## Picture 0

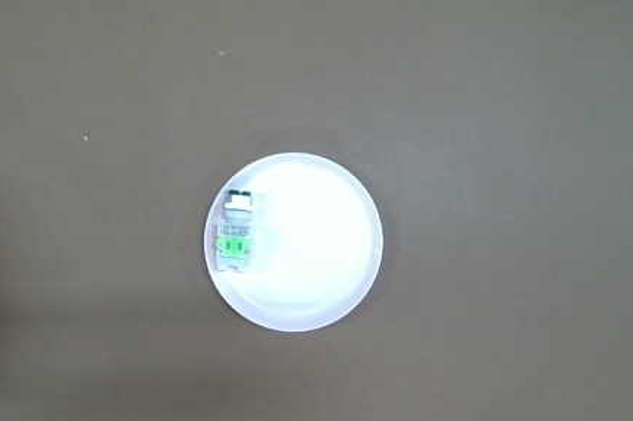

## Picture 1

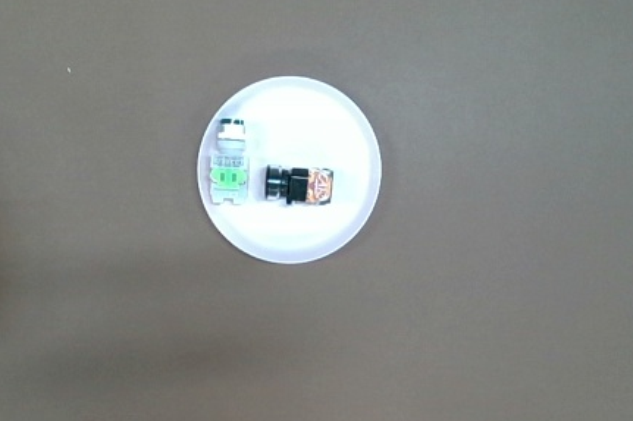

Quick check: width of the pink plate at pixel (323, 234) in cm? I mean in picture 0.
18.4 cm
